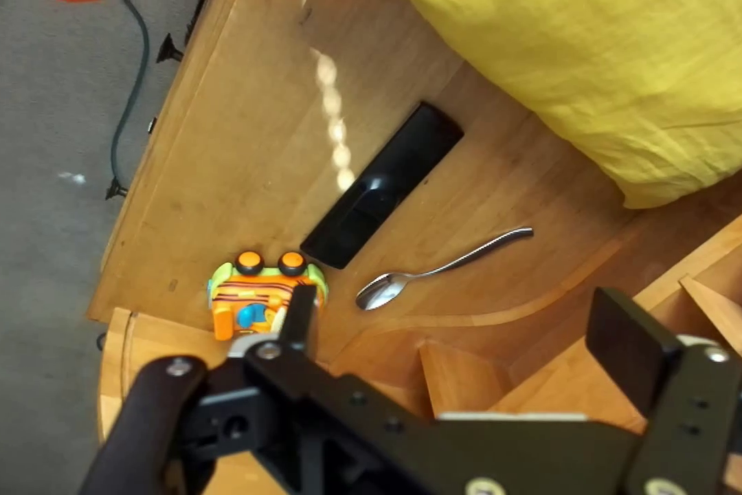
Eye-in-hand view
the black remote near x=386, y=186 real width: 4.7 cm
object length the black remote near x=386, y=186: 19.0 cm
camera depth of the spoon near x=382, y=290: 56.6 cm
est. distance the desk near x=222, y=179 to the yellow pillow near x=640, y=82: 33.7 cm
